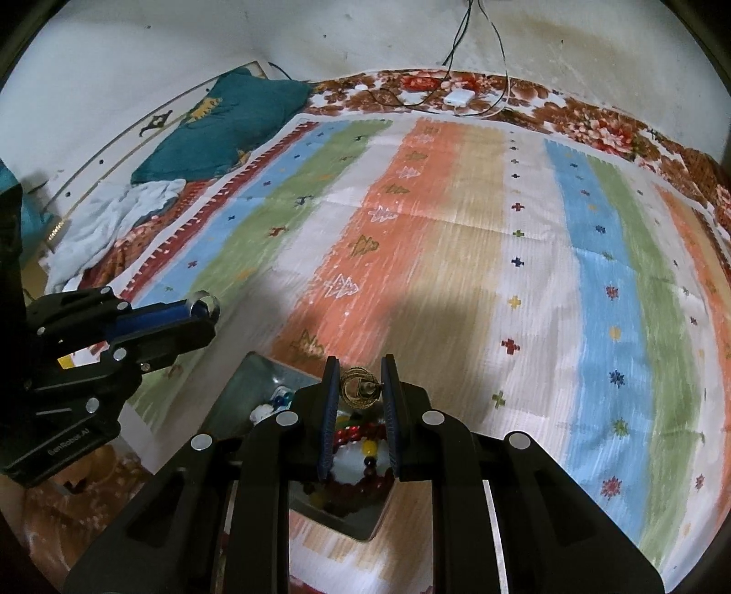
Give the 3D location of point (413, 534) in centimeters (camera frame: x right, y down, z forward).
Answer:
(3.6, 17.4, 15.1)

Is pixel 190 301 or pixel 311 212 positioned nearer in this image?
pixel 190 301

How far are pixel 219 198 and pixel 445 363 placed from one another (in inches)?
21.47

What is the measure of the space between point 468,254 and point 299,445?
0.987 feet

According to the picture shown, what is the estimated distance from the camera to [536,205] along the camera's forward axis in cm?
35.6

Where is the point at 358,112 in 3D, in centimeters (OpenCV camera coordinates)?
(-1.8, -55.5, 70.1)

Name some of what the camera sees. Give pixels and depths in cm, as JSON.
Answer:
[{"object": "metal box", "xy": [263, 379], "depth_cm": 22.4}, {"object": "teal pillow", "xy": [219, 128], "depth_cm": 60.2}, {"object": "striped mat", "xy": [457, 256], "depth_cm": 31.9}, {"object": "small gold-coloured ornament", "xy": [360, 387], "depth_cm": 11.2}]

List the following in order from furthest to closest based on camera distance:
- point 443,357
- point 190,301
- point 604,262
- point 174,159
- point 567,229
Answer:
point 174,159
point 567,229
point 604,262
point 443,357
point 190,301

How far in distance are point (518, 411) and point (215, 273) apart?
1.336 feet

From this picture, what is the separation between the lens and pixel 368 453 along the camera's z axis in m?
0.204

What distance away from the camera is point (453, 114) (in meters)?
0.606

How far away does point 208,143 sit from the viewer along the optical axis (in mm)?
585

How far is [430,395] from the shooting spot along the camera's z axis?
0.751 feet

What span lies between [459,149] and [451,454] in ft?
1.848

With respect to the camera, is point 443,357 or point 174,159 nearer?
point 443,357

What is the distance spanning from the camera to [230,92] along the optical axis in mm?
712

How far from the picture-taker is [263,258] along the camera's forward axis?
1.200 feet

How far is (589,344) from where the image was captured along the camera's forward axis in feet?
0.723
